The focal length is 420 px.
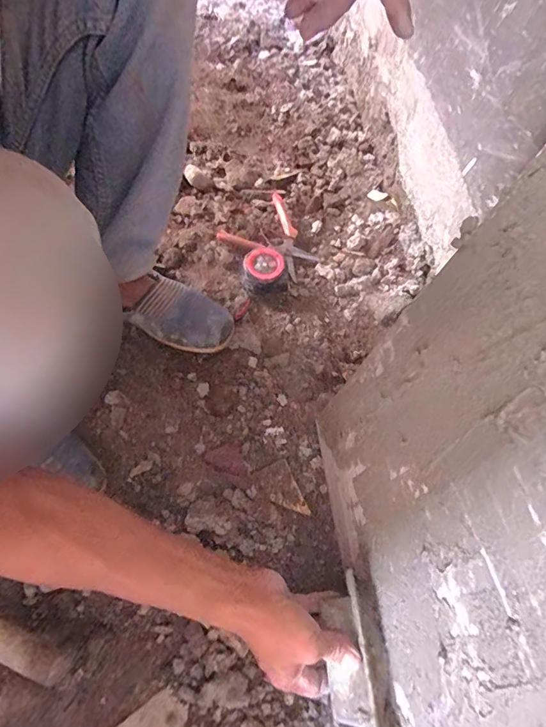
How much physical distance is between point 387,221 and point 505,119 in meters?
0.304

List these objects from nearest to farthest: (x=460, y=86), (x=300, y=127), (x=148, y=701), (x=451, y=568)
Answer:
(x=451, y=568) < (x=148, y=701) < (x=460, y=86) < (x=300, y=127)

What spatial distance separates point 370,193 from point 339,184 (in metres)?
0.064

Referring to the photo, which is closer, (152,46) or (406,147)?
(152,46)

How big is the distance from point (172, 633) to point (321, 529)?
191 millimetres

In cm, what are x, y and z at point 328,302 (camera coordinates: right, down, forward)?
(9.0, -9.8, 66.8)

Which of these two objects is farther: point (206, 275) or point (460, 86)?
point (206, 275)

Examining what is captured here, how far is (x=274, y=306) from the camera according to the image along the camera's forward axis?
656 mm

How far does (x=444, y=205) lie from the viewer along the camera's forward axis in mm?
532

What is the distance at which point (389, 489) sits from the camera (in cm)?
38.7

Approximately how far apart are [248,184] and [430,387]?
1.984 feet

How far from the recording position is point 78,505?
1.100 feet

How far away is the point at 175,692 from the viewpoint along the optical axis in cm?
39.9

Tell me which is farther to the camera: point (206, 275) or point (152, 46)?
point (206, 275)

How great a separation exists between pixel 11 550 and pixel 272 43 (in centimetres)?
123.3

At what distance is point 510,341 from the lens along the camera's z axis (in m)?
0.266

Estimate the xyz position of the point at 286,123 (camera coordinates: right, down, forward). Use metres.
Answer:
(0.028, -0.510, 0.884)

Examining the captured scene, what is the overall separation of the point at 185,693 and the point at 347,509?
0.776 ft

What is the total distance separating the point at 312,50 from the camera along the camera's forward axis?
3.380ft

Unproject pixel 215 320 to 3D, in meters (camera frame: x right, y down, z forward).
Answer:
(-0.079, -0.060, 0.577)

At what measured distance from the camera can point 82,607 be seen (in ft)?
1.420

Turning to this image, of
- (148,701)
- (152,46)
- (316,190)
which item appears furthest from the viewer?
(316,190)

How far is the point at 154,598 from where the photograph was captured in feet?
1.092
